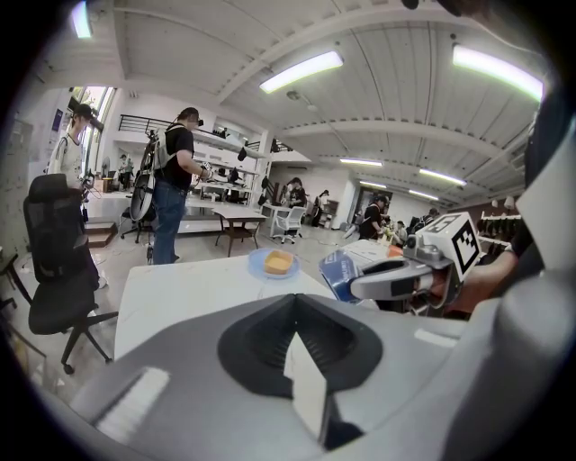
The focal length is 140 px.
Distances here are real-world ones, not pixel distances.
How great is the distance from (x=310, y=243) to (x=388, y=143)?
3.20 meters

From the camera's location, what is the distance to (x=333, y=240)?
13.967 ft

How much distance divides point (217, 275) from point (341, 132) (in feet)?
12.41

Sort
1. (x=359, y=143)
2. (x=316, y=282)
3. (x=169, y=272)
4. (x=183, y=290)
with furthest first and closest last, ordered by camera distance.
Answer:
(x=359, y=143) > (x=316, y=282) > (x=169, y=272) > (x=183, y=290)

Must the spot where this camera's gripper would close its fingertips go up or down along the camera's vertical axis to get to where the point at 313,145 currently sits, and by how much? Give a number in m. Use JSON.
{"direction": "up", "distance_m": 2.822}

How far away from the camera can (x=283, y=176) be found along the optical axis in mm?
6173

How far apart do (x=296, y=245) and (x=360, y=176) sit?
181.33 inches

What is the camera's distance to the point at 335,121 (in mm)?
2415

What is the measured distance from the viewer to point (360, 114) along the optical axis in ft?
6.36

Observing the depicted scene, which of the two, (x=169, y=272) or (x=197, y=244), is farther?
(x=197, y=244)

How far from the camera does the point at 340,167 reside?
16.572 ft

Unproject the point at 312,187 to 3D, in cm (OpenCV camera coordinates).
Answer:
(94.6, -180.8, 571.1)

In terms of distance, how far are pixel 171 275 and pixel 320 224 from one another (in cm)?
566.5

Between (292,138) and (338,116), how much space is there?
1872mm

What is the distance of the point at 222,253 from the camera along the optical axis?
2013mm

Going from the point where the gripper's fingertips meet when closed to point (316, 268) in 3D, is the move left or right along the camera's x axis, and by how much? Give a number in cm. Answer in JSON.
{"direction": "right", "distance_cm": 43.2}

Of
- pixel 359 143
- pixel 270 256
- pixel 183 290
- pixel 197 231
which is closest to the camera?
pixel 183 290

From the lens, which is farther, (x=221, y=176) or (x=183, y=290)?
(x=221, y=176)

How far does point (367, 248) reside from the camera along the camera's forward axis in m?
1.20

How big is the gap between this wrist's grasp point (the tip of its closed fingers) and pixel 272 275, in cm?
44.5

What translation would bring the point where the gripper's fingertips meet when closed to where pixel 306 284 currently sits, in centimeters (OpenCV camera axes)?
(5.8, 18.5, 44.5)

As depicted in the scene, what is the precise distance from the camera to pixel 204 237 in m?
2.37

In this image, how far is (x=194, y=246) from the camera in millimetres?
1962

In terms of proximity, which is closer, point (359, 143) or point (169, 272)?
point (169, 272)

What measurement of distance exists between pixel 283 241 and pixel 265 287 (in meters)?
2.60

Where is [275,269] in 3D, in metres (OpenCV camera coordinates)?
(-0.061, 0.165, 0.538)

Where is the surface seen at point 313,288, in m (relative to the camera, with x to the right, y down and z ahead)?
(0.095, 0.248, 0.537)
